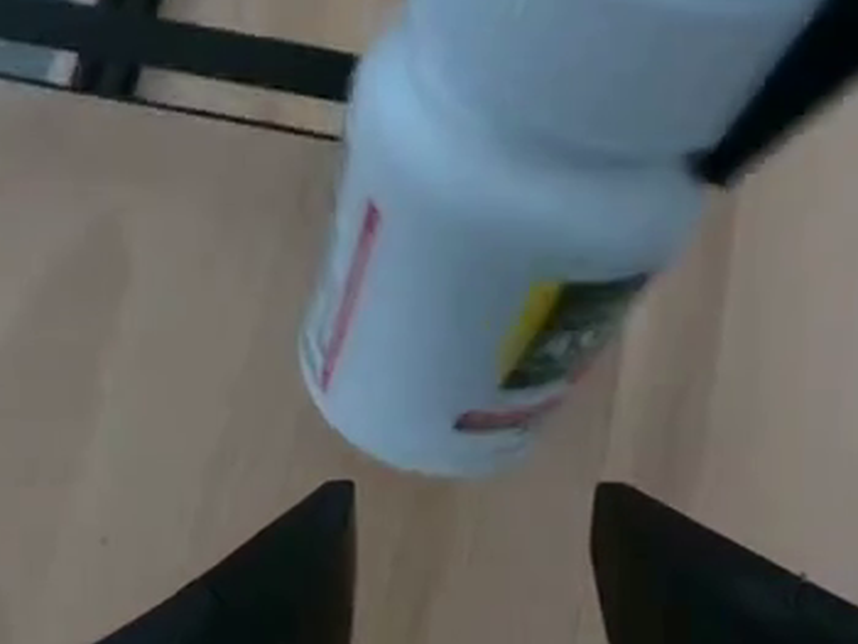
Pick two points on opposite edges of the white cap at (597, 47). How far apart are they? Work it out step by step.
Real size ~ 3.8 cm
Edges: (413, 47), (785, 47)
Size in pixels = 785 - 413 = 372 px
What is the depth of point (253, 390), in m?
0.180
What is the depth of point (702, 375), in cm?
33.5
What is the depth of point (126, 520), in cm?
17.4
